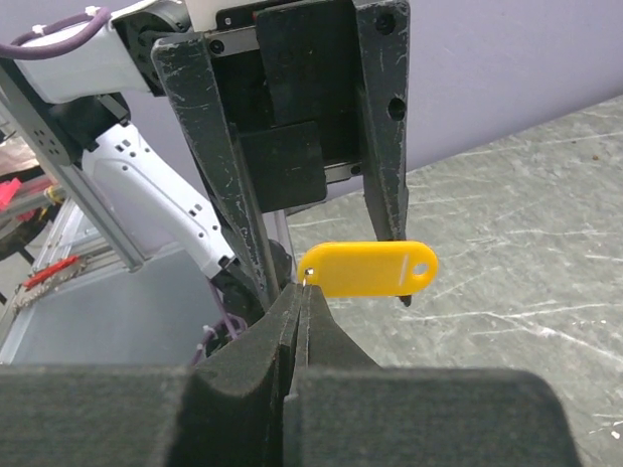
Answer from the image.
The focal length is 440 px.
- the yellow key tag end-to-end length: 4.8cm
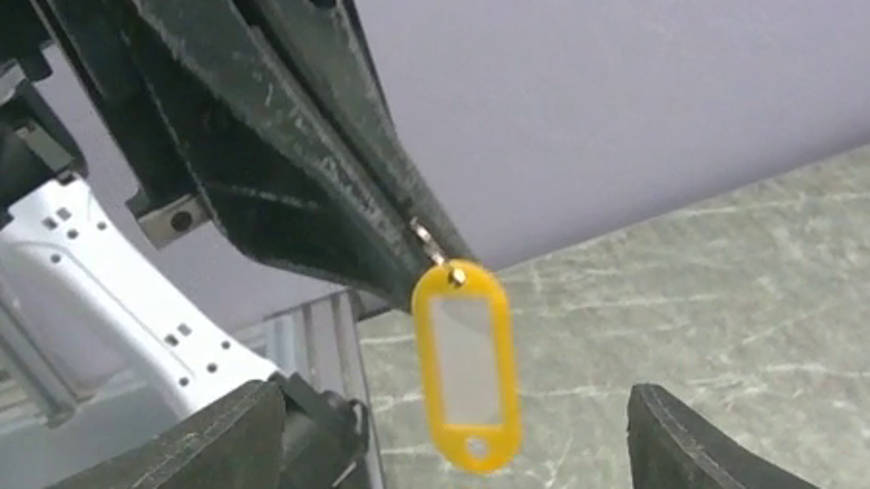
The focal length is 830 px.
- the yellow tag end-to-end length: 4.8cm
